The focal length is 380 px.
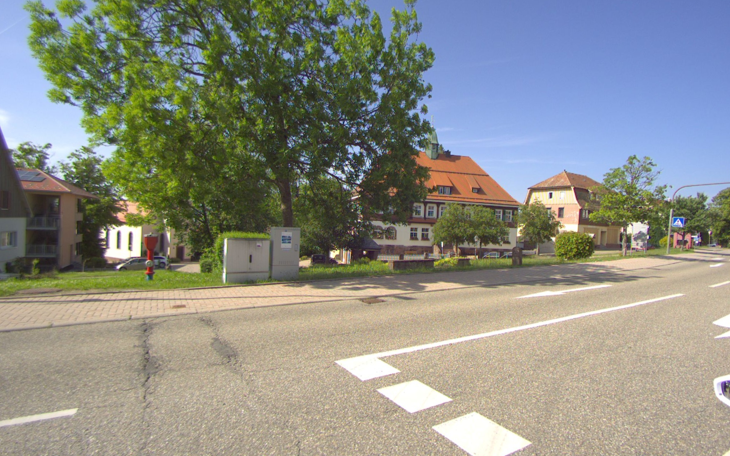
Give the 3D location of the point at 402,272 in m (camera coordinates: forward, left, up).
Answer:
(11.50, -1.15, -1.31)

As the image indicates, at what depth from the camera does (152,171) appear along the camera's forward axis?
11.9 meters

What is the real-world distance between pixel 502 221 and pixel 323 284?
47.1 m

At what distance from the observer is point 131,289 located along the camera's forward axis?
7.78 metres

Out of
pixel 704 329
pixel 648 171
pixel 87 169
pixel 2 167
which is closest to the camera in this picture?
pixel 704 329

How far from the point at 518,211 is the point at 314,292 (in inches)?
2175

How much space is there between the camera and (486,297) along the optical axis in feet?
26.7

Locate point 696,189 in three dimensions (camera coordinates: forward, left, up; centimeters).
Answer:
(4037, -3593, 406)

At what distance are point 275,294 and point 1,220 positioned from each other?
34.5 metres

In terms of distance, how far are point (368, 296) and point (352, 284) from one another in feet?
3.20

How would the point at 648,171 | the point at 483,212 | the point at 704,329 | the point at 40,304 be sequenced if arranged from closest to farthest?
the point at 704,329 < the point at 40,304 < the point at 648,171 < the point at 483,212

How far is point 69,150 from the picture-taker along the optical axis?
214 ft

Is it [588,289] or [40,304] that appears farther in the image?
[588,289]

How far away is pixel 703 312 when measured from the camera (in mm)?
6981

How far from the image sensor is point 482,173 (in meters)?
66.6

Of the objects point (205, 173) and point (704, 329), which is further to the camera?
point (205, 173)

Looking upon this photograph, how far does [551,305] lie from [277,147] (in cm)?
717

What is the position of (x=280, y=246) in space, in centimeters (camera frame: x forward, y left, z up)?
(1028, 229, -50)

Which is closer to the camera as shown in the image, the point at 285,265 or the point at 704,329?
the point at 704,329

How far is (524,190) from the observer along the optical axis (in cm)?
7309

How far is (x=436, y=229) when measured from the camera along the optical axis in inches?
2050

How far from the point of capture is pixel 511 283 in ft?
34.2

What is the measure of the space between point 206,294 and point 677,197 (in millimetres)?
48784
